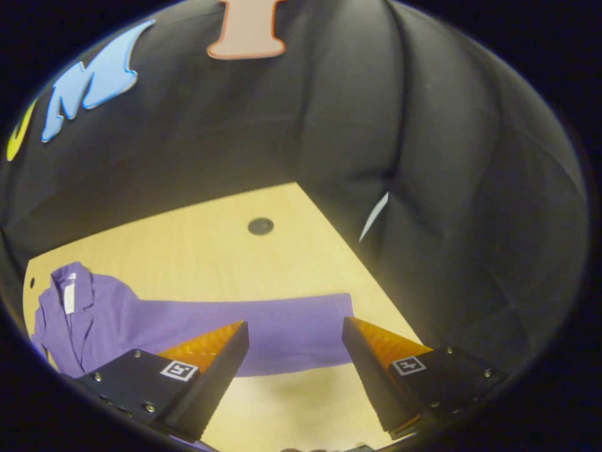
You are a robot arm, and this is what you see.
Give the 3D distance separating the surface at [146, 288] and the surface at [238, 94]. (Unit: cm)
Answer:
49 centimetres.
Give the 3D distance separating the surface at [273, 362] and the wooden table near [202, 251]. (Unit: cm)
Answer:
25 centimetres.
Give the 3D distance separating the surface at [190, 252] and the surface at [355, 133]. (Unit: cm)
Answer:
51 centimetres.
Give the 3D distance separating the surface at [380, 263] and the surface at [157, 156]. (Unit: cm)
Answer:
73 centimetres.
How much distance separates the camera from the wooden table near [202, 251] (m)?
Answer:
0.33 metres.
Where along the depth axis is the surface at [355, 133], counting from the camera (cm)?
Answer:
48 centimetres.
